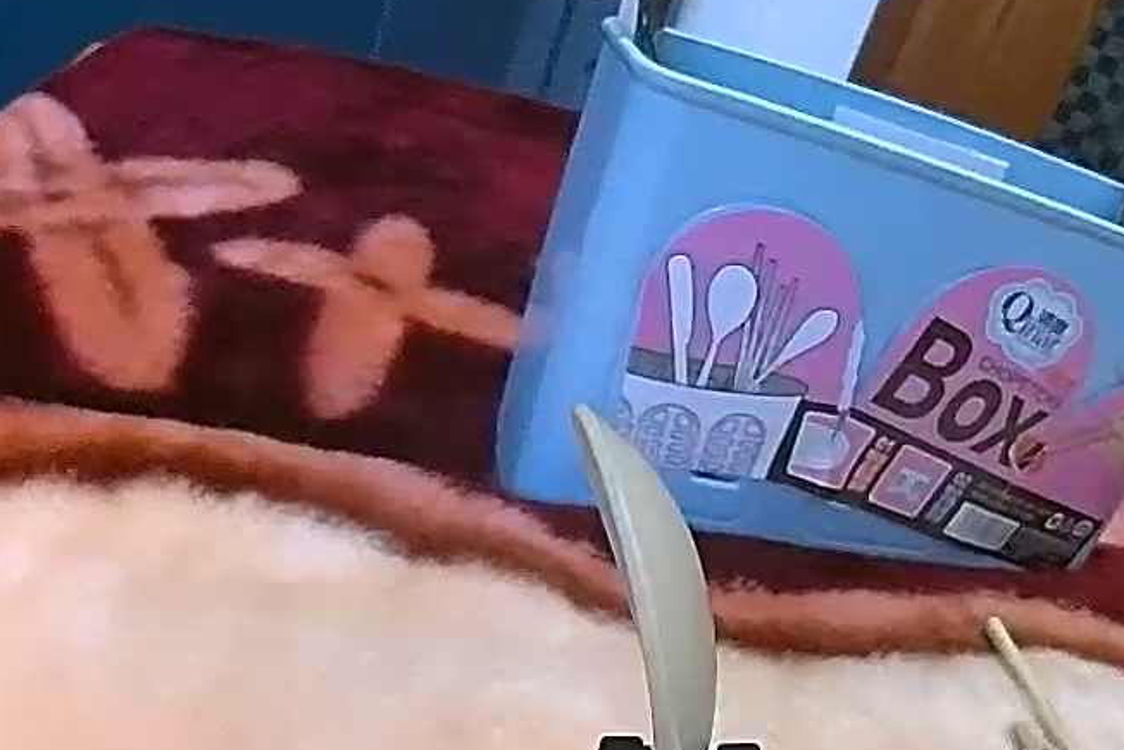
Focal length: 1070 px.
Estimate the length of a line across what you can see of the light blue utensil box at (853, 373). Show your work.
True size ≈ 12.5 cm
Endpoints: (828, 547), (895, 98)
Size in the image = √((895 - 828)² + (547 - 98)²) = 454 px
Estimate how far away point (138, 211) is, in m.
0.296
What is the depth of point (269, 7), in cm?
78.5
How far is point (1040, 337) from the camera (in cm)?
25.7
